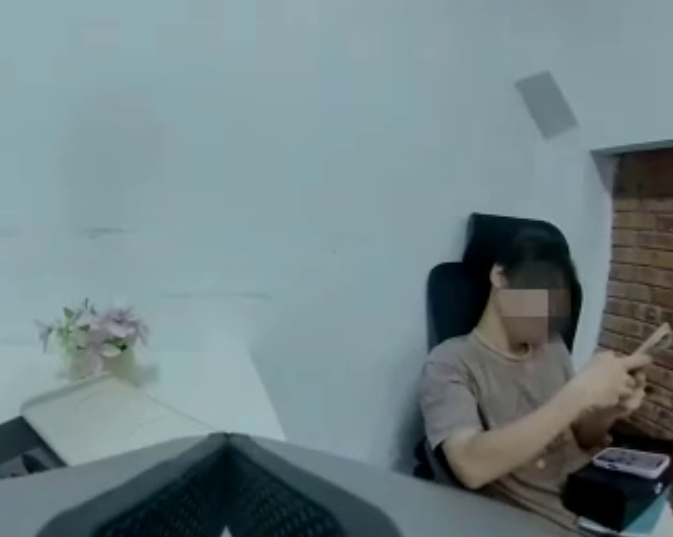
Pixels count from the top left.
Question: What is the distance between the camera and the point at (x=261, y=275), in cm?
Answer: around 75.1cm

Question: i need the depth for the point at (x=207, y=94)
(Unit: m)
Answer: around 0.654m

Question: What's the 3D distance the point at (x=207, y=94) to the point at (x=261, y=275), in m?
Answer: around 0.461m

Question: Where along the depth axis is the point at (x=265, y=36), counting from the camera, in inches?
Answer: around 27.5in

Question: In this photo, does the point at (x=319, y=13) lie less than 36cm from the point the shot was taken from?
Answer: no

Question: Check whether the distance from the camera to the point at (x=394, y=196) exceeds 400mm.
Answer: yes

